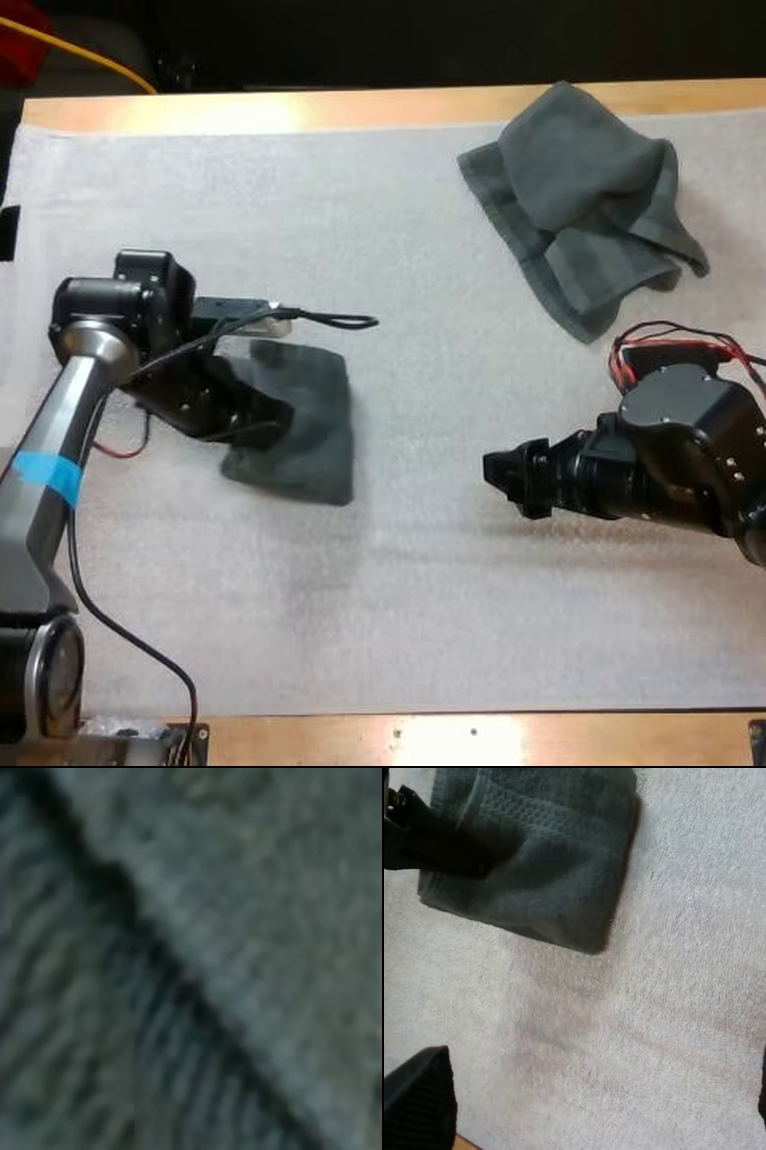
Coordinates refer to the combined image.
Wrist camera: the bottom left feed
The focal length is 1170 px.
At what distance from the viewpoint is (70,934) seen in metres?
0.122

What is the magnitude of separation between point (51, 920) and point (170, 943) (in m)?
0.012

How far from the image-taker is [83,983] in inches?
4.76

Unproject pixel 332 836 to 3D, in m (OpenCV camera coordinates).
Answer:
(0.017, -0.014, 0.137)

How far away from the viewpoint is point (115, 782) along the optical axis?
0.125 metres

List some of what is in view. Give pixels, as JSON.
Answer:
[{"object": "towel", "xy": [221, 1022]}]

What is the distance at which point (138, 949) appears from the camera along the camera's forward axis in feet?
0.401

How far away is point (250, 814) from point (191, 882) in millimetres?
13

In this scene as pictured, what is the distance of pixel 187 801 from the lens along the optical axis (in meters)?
0.128

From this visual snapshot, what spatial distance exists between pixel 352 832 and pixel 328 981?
0.83 inches

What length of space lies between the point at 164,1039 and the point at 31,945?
0.056ft

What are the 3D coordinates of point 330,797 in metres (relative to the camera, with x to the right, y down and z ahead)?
(0.016, -0.019, 0.137)

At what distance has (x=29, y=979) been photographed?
121 mm

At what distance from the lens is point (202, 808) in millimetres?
129

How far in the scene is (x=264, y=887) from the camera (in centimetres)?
12.8
